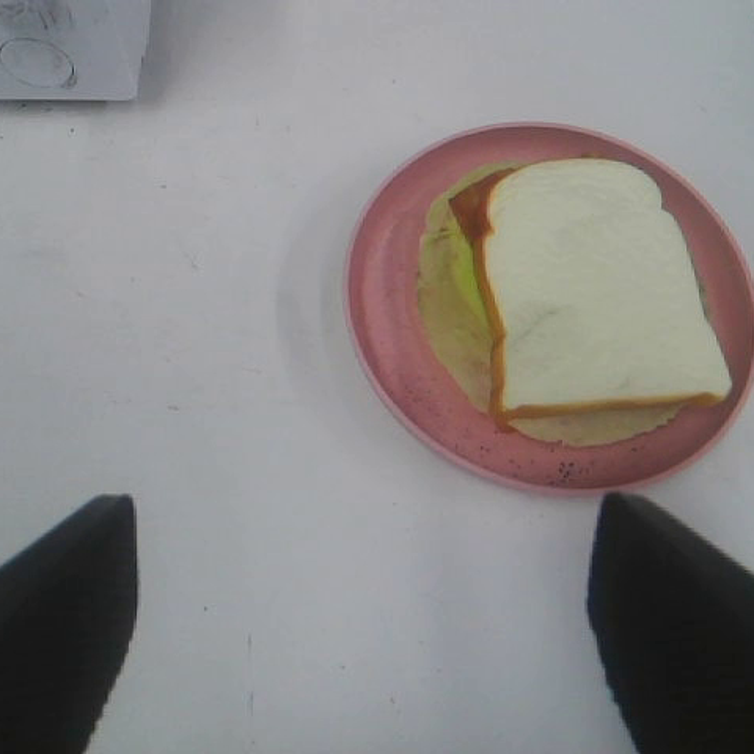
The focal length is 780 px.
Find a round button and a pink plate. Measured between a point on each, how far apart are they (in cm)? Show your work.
Round button: at (33, 62), depth ≈ 40.8 cm
Pink plate: at (410, 380), depth ≈ 40.2 cm
Difference in the image plane ≈ 25.4 cm
Depth difference = 40.8 − 40.2 = 0.6 cm
Total distance = √(difference in the image plane² + depth difference²) = √(25.4² + 0.6²) = 25.4 cm
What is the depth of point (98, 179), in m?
0.439
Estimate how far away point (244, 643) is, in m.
0.355
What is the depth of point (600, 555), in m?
0.118
